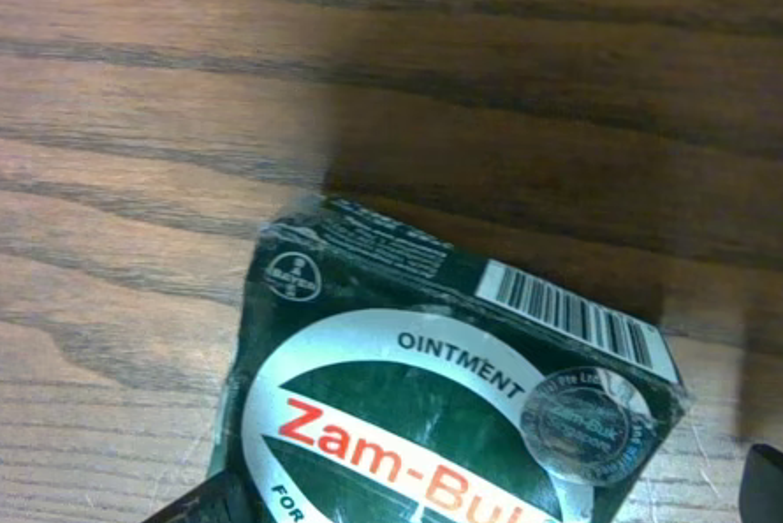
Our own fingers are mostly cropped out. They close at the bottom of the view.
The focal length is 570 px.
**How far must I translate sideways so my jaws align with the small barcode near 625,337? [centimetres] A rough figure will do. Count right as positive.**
+2

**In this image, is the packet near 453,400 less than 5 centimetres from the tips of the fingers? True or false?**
True

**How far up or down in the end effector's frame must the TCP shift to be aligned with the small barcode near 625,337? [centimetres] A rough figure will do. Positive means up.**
+3

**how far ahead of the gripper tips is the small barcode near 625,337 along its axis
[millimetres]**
6

